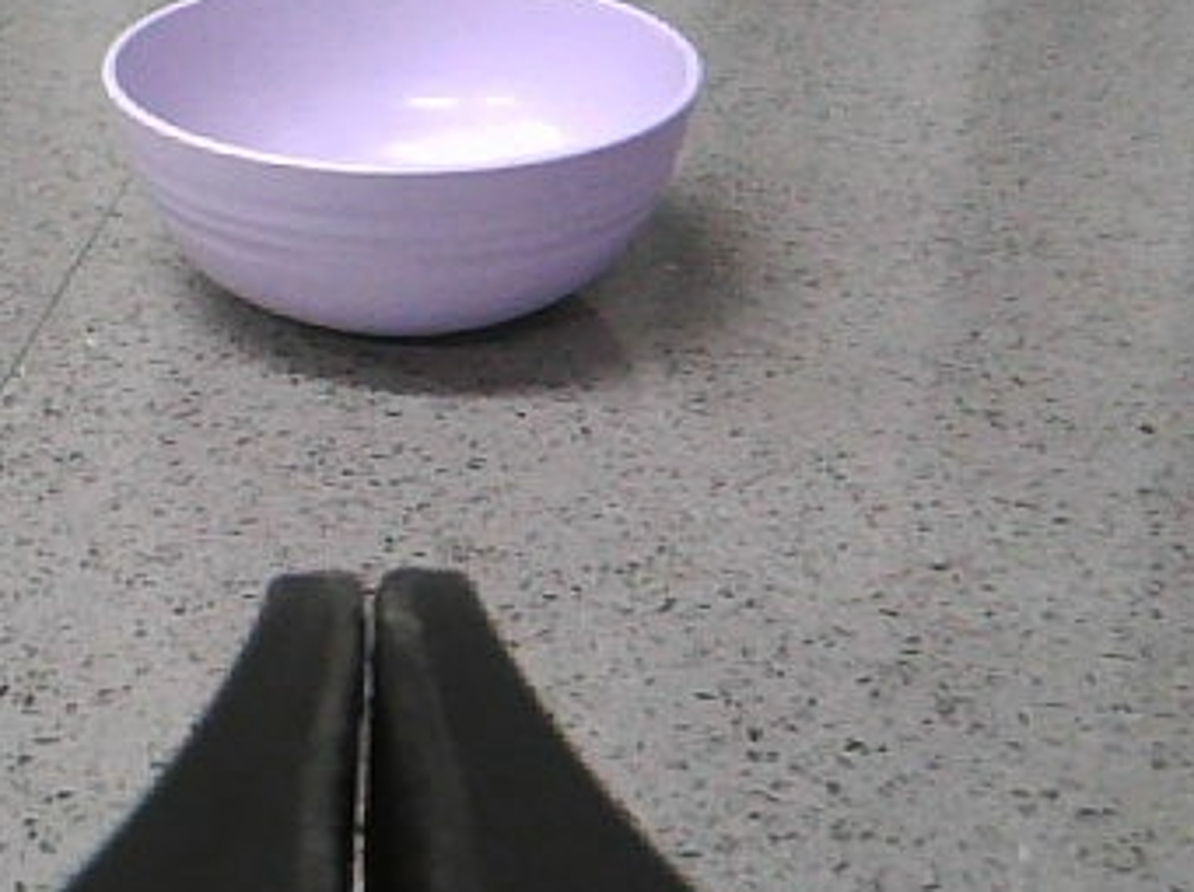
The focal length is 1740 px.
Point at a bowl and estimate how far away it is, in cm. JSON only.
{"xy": [362, 96], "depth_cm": 44.4}
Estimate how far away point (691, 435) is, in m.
0.350
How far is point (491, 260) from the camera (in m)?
0.345
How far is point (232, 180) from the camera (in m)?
0.340
